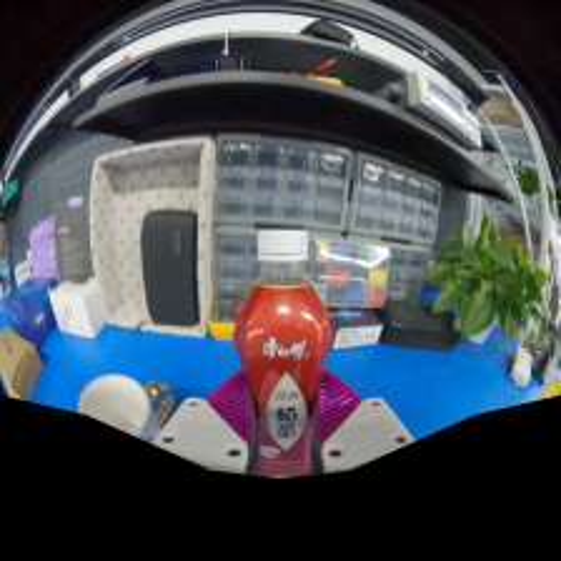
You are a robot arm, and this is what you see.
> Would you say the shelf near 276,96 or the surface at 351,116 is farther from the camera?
The surface at 351,116
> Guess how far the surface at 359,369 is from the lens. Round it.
34 cm
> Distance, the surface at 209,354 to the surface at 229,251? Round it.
21 cm
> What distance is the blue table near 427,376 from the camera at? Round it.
31 cm
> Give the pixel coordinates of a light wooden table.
Light wooden table not visible
